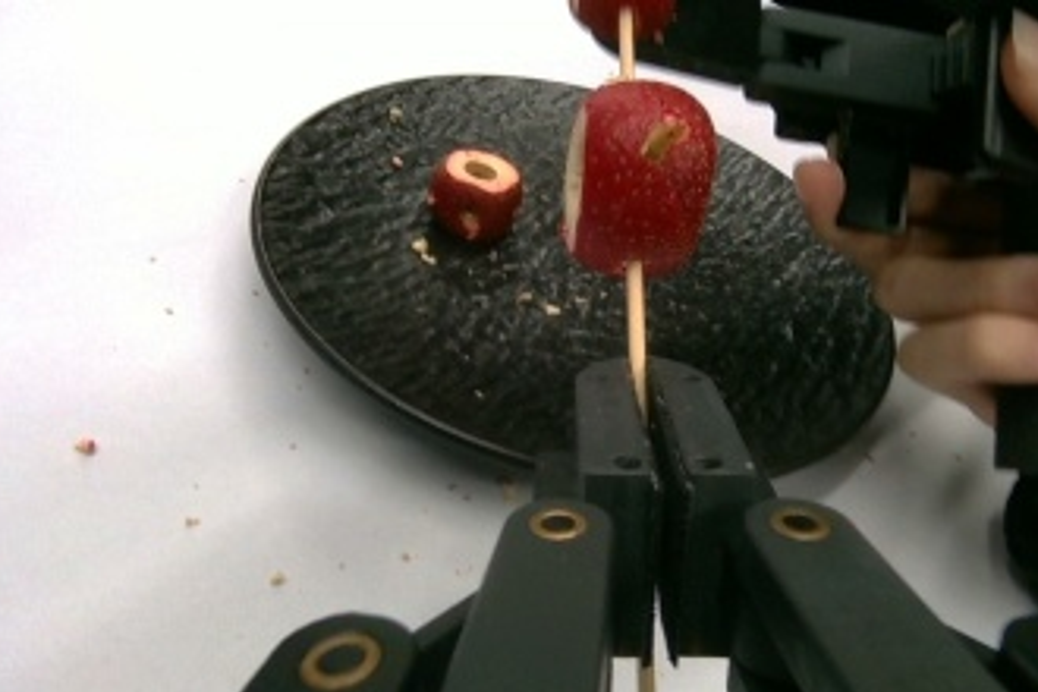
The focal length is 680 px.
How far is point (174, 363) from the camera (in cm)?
17.7
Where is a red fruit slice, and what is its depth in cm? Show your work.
Pixel: (643, 155)
Opposite edges: (627, 261), (652, 83)
Size in pixels = √((652 − 627)² + (261 − 83)²) = 180 px
Actual size ≈ 2.2 cm
Distance from the camera = focal length × actual size / size in pixels = 680 × 2.2 / 180 = 8.3 cm
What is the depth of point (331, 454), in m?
0.169
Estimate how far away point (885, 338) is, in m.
0.220
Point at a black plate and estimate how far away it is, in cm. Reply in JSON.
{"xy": [467, 334], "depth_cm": 19.2}
